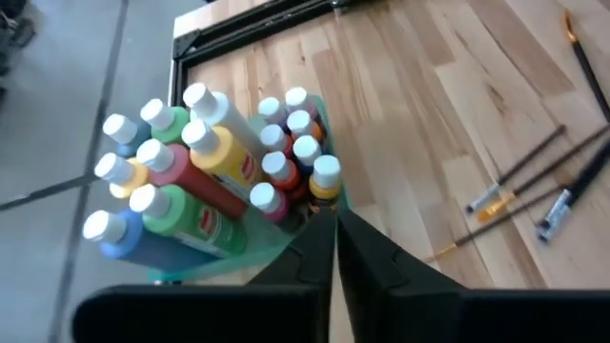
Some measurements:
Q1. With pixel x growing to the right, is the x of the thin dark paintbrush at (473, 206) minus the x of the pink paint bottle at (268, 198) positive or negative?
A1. positive

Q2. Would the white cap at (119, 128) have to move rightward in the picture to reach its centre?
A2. yes

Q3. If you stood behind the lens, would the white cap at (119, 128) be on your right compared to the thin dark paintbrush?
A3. no

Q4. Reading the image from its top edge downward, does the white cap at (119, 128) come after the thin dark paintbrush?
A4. no

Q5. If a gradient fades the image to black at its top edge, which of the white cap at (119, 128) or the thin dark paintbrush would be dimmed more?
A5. the white cap

